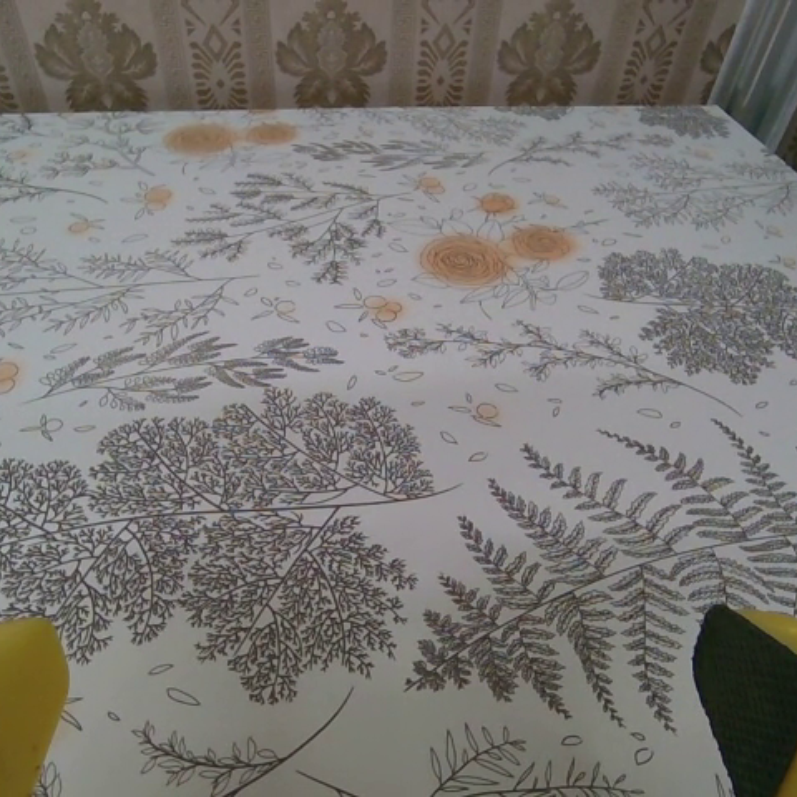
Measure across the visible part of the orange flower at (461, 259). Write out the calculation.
True size ≈ 3.9 cm
Endpoints: (420, 254), (506, 266)
Apparent size = √((506 − 420)² + (266 − 254)²) = 87 px
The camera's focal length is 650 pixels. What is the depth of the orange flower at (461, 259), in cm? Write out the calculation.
Depth = focal length × true size / apparent size = 650 × 3.9 / 87 = 29.1 cm
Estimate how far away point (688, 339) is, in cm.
26.3
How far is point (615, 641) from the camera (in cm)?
17.3
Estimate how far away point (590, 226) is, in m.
0.321
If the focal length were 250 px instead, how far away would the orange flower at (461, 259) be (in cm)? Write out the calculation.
Depth = focal length × true size / apparent size = 250 × 3.9 / 87 = 11.2 cm
